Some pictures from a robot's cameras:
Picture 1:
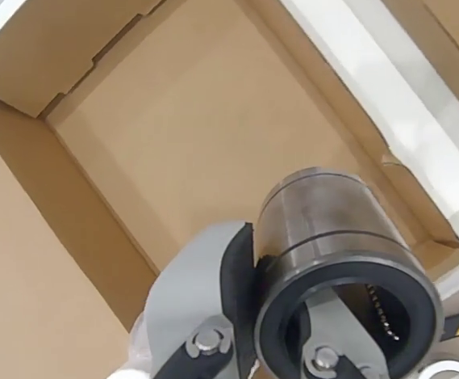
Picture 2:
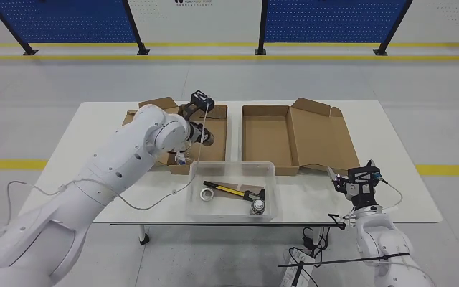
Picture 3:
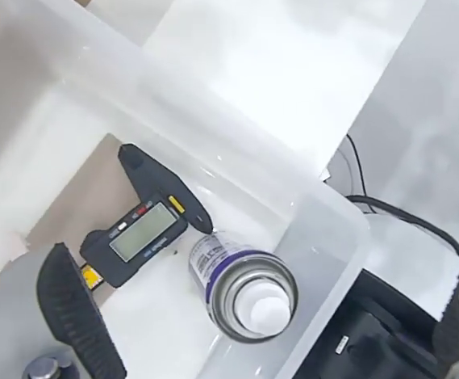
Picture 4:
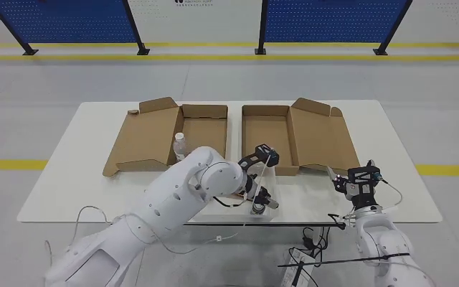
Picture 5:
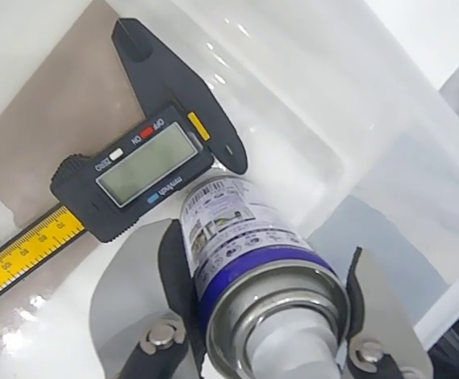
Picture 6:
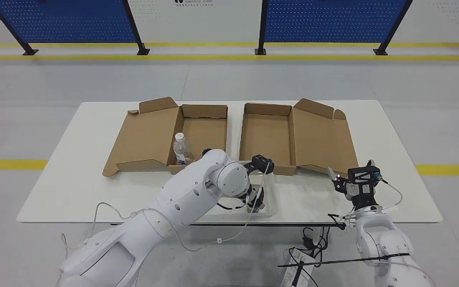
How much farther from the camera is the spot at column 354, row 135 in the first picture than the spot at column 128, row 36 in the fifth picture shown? 133mm
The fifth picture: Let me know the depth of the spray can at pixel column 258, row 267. 105mm
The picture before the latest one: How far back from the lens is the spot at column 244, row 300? 104mm
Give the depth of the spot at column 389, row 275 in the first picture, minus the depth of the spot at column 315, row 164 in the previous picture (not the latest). -92mm
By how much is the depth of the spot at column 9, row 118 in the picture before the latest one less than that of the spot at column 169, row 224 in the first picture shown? 170mm
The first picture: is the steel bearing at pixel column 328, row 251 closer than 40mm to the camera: No
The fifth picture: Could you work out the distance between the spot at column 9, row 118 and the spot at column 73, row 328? 100mm
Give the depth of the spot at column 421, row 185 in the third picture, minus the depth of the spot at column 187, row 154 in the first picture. 750mm
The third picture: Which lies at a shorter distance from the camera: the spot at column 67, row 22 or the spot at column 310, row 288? The spot at column 67, row 22
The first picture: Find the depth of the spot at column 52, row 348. 312mm
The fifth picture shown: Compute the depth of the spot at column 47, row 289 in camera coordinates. 187mm
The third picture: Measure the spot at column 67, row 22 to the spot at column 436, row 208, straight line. 1155mm
